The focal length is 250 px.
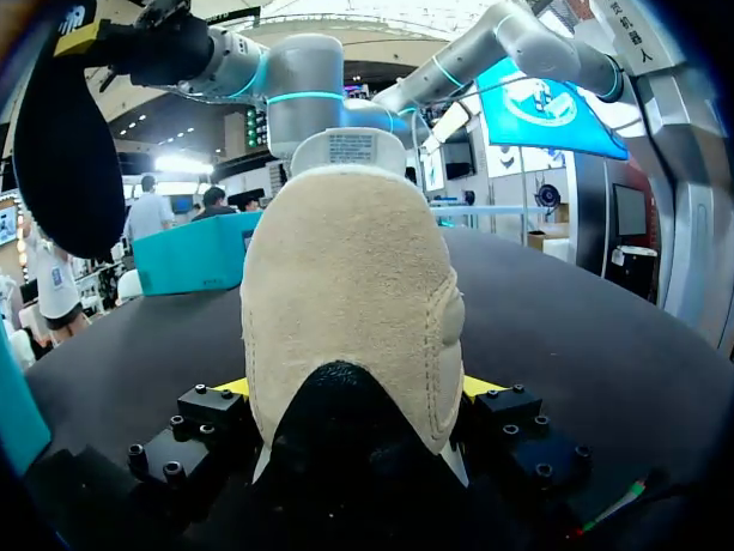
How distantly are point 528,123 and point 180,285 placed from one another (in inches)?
66.22

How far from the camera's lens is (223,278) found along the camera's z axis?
0.423 m

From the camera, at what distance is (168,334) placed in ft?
0.824

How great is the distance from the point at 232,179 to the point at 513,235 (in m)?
6.683

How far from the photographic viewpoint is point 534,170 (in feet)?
9.438

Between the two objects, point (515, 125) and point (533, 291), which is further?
point (515, 125)

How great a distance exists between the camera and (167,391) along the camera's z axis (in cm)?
14.8

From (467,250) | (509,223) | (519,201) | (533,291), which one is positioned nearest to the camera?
(533,291)

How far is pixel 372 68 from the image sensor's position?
15.566 feet

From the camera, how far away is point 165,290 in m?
0.434

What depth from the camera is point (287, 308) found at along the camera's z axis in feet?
0.225

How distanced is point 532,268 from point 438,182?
6.023 metres

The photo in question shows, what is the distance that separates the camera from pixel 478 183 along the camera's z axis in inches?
192.40

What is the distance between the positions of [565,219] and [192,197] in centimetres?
737.8

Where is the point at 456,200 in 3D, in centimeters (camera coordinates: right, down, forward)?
(209.6, -174.4, 547.4)

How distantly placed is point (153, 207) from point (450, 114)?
280.51 inches

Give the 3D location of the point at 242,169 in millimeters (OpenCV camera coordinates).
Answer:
(-3343, -2875, 5824)

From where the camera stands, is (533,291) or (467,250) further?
(467,250)

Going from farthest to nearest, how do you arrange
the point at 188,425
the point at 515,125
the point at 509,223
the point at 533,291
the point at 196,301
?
the point at 509,223
the point at 515,125
the point at 196,301
the point at 533,291
the point at 188,425

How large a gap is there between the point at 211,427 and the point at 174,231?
1.616 feet

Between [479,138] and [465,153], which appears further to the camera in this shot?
[465,153]

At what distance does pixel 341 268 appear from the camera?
6.9 cm

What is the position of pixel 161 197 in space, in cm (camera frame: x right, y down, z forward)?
(-486.5, -188.4, 431.8)
